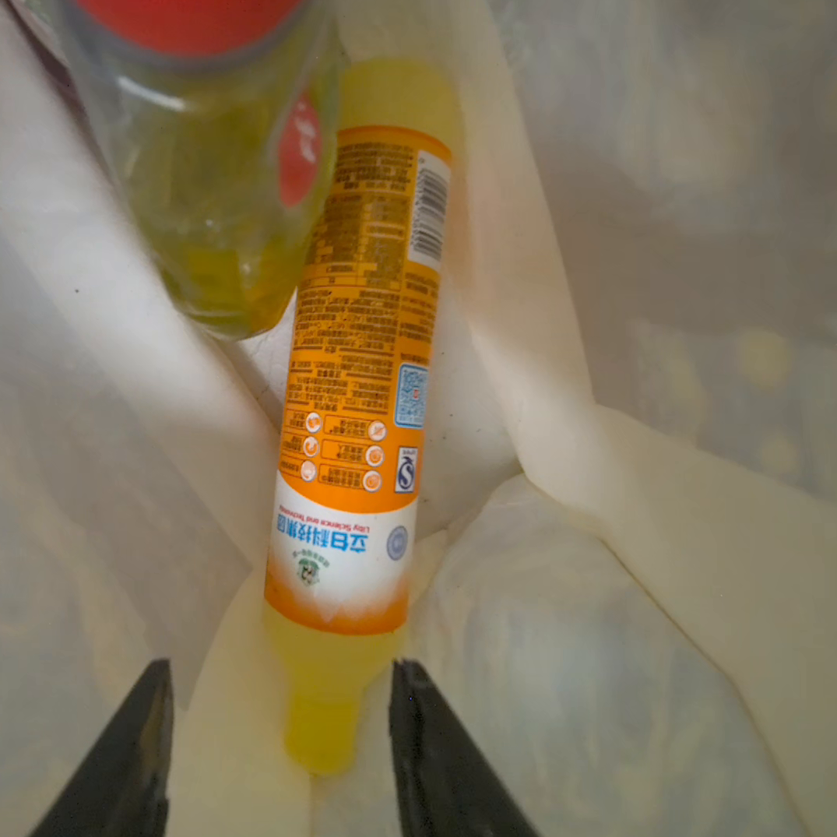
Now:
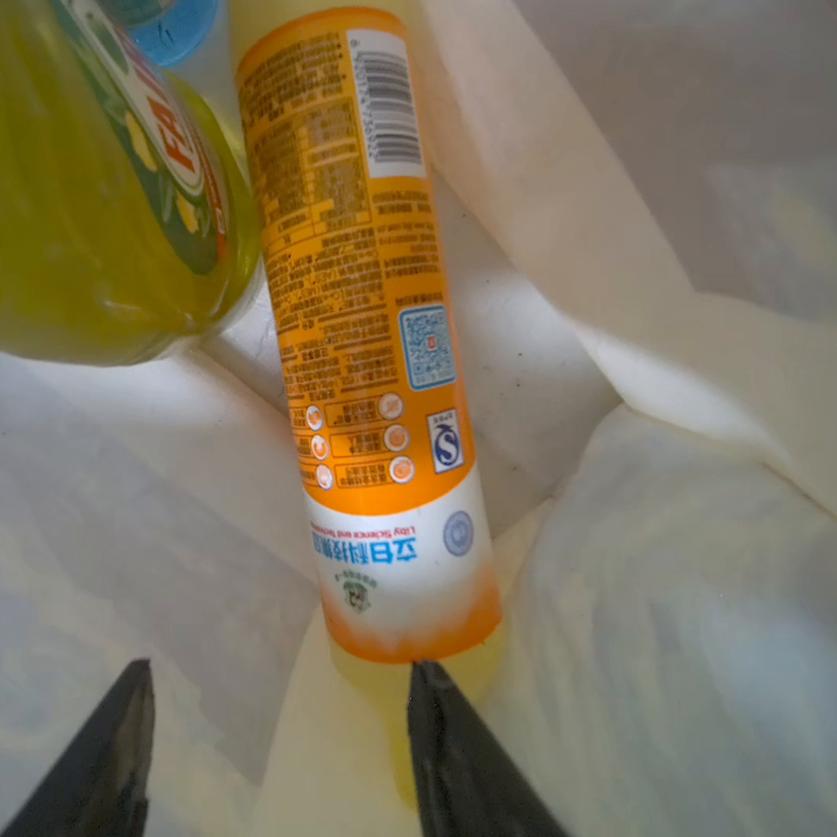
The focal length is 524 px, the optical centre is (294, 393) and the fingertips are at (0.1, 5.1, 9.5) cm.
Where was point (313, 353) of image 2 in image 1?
[327, 373]
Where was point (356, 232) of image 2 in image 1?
[387, 294]
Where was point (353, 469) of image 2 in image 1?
[335, 471]
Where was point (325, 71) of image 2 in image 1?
[397, 171]
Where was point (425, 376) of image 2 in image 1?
[406, 417]
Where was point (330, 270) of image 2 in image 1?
[360, 315]
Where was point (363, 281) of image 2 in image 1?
[382, 331]
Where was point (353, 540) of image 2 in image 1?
[319, 526]
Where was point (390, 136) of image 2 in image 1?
[427, 235]
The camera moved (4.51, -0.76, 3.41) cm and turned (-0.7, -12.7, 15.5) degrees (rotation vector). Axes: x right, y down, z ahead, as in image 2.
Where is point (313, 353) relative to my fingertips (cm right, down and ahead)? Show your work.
Match in image 1: (327, 373)
Lens distortion: small
Without the rotation = (327, 373) rotated by (0.7, 12.7, -15.5) degrees = (438, 341)
Disparity in x = 438 - 313 = 125 px
Pixels from centre = 438 - 294 = 144 px
Depth = (focal length · move right - pixels from centre · move ahead) / disparity = (524 · 4.51 - 144 · 3.41) / 125 = (2363.24 - 491.04) / 125 = 1872.2 / 125 = 15.0 cm
Right of the camera ≈ 0.5 cm
Down from the camera ≈ -1.0 cm
From the fingertips = (right, down, depth) - fingertips = (0.5, -1.0, 15.0) - (0.1, 5.1, 9.5) = (0.4, -6.1, 5.5) cm
Would the fingertips close on that exact spot? no
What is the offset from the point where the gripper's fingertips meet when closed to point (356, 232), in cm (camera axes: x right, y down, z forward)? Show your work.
Match in image 1: (387, 294)
Lens distortion: small
Without the rotation = (387, 294) rotated by (0.7, 12.7, -15.5) degrees = (479, 242)
Disparity in x = 479 - 356 = 123 px
Pixels from centre = 479 - 294 = 185 px
Depth = (focal length · move right - pixels from centre · move ahead) / disparity = (524 · 4.51 - 185 · 3.41) / 123 = (2363.24 - 630.85) / 123 = 1732.39 / 123 = 14.1 cm
Right of the camera ≈ 1.7 cm
Down from the camera ≈ -4.0 cm
From the fingertips = (right, down, depth) - fingertips = (1.7, -4.0, 14.1) - (0.1, 5.1, 9.5) = (1.6, -9.1, 4.6) cm
Would the fingertips close on that exact spot? no
